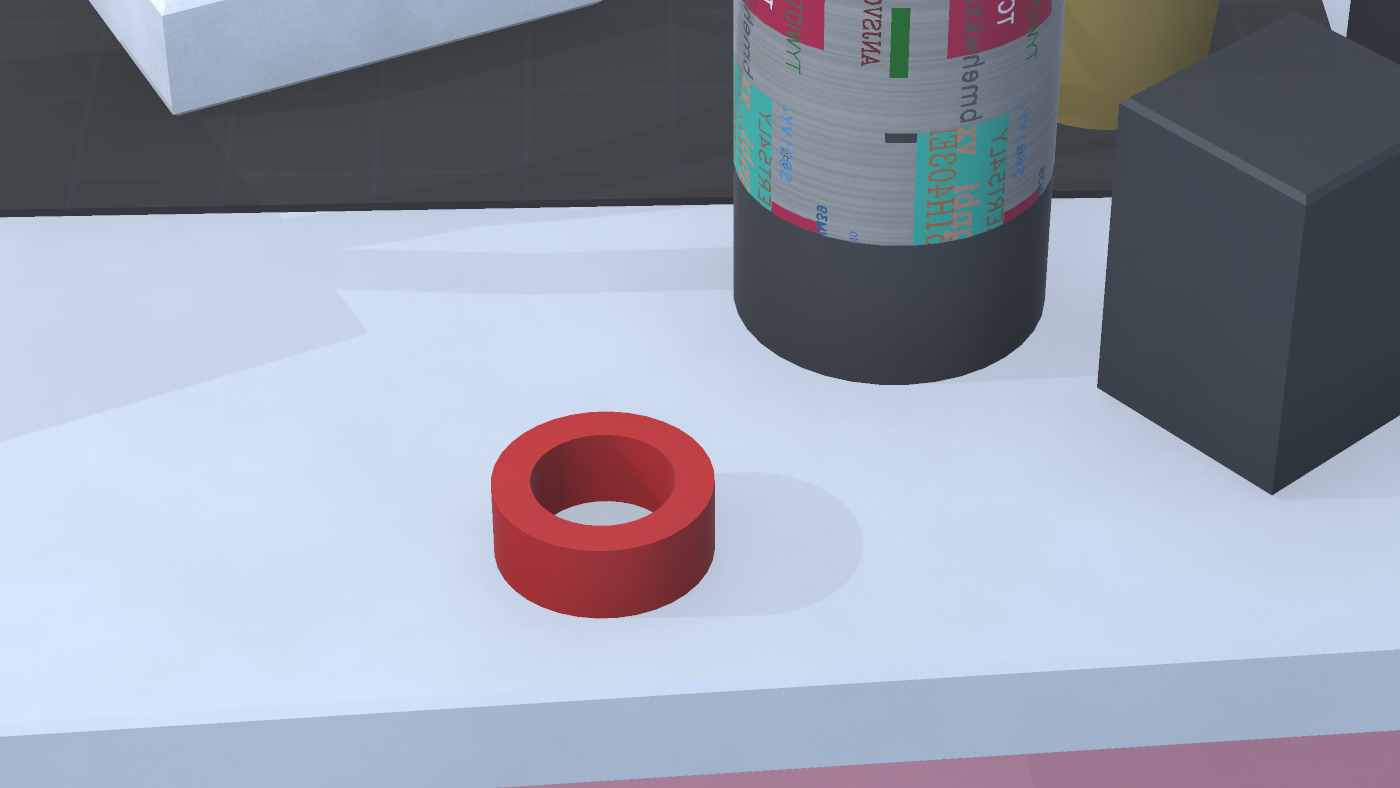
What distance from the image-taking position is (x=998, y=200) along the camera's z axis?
2.716 feet

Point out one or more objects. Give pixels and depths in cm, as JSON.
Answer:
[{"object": "block", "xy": [1259, 252], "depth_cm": 78.4}]

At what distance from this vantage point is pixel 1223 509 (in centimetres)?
81.3

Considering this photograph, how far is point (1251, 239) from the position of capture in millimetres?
785

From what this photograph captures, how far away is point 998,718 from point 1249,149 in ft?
0.44

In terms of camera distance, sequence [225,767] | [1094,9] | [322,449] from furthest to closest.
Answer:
[1094,9]
[322,449]
[225,767]

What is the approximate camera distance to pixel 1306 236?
2.535 feet

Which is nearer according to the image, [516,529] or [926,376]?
[516,529]

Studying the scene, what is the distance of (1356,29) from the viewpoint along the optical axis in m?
0.94

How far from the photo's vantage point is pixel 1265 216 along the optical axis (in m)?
0.78

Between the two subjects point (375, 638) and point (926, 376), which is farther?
point (926, 376)

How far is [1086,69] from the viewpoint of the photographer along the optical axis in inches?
36.26

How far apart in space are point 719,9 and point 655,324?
5.63 inches

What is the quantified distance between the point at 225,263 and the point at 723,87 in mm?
145

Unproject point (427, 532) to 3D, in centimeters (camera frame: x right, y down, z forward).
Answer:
(-6.1, 3.1, 80.8)

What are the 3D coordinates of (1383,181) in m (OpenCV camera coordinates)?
(0.148, -0.046, 0.784)

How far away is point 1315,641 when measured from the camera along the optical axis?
77.7 centimetres

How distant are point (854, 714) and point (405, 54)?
27.1 centimetres
